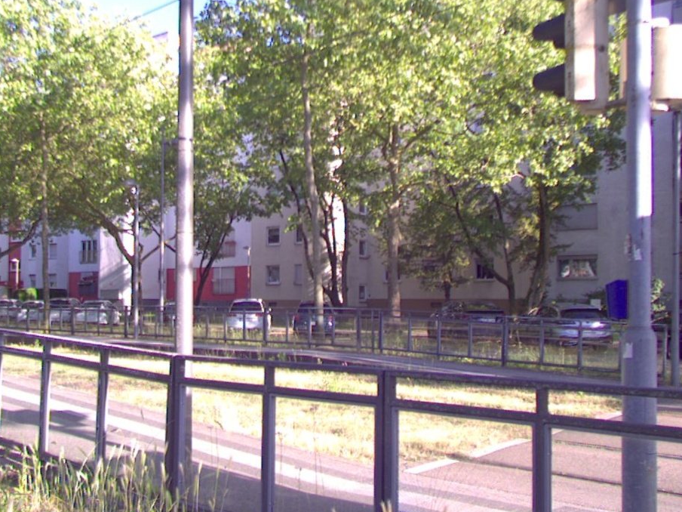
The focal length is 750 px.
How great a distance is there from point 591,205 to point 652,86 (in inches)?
1624

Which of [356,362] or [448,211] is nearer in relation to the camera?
[356,362]

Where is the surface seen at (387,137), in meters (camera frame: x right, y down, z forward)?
(1.68, -4.37, 29.14)

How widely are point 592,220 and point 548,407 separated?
35398mm

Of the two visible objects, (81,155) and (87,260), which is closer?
(81,155)

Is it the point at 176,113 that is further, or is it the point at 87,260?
the point at 87,260

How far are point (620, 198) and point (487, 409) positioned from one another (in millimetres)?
35919

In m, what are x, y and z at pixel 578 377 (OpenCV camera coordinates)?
(4.05, 2.06, 13.47)

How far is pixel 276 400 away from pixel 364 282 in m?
39.8

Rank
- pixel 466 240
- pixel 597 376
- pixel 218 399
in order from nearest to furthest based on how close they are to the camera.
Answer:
pixel 218 399 → pixel 597 376 → pixel 466 240

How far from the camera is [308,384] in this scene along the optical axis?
1221 cm

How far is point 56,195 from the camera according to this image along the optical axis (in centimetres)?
3263

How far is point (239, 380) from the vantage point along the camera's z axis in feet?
42.2

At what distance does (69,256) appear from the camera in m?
66.2

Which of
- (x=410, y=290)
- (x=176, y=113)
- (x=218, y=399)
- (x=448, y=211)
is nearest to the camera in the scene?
(x=176, y=113)

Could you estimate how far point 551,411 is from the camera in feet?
31.6

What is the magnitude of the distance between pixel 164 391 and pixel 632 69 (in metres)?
8.50

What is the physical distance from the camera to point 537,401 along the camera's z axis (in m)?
10.8

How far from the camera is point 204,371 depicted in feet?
47.5

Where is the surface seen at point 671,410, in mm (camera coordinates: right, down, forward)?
(4200, 1940, 10128)

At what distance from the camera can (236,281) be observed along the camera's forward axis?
55956mm

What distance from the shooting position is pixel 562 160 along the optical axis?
93.4 feet

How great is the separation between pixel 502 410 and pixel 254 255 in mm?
46685
